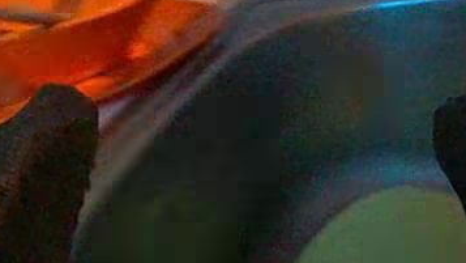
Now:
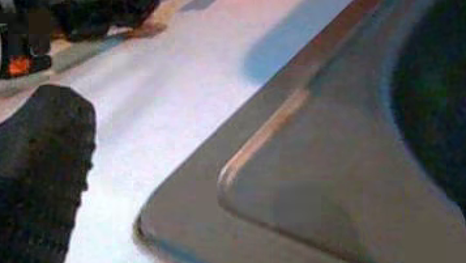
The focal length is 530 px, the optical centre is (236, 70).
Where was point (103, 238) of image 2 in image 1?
out of view
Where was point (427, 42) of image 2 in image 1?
[125, 200]
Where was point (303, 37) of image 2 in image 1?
hidden
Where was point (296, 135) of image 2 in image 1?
out of view
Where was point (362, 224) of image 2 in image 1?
out of view
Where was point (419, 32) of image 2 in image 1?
[116, 192]
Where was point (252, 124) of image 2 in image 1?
out of view
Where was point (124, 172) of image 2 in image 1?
out of view
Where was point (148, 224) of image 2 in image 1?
out of view
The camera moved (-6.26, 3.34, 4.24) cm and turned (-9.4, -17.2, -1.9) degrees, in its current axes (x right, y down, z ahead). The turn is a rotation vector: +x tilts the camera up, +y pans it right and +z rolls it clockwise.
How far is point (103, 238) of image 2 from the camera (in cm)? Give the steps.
Match in image 1: out of view, so can't triangulate
Estimated depth ≈ 18.3 cm
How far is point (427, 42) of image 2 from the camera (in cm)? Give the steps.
Match in image 1: (125, 200)
Lens distortion: small
Corrected for the turn = (125, 200) rotated by (9.4, 17.2, 1.9) degrees = (284, 108)
Shift in x = 284 - 427 = -143 px
Pixels from centre = 284 - 236 = 48 px
Depth = (focal length * move right - pixels from centre * move ahead) / shift = (530 * (-6.26) - 48 * 4.24) / (-143) = (-3317.8 - 203.52) / (-143) = -3521.32 / (-143) = 24.6 cm
